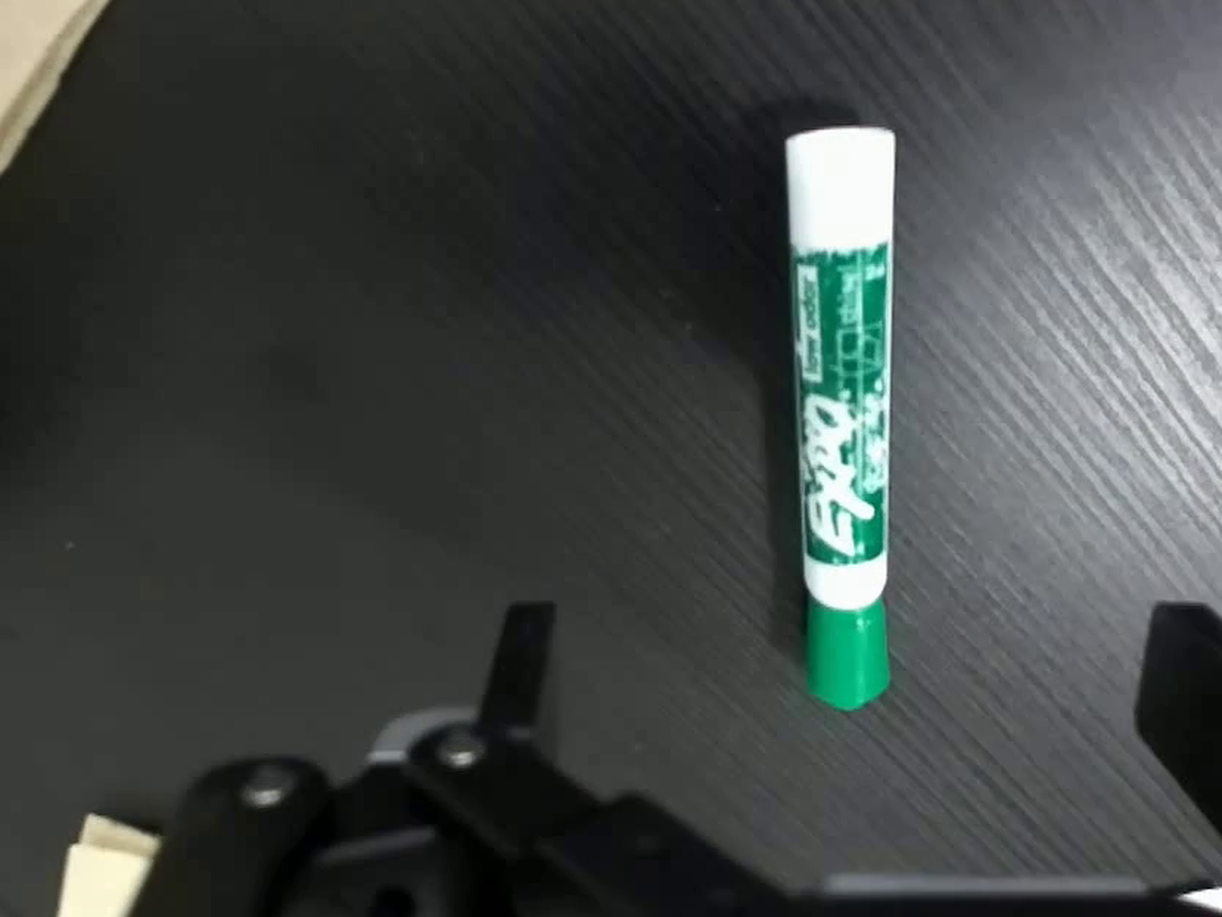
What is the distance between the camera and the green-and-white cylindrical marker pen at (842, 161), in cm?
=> 17.9 cm
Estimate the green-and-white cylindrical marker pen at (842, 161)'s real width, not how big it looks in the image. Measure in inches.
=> 0.7 in
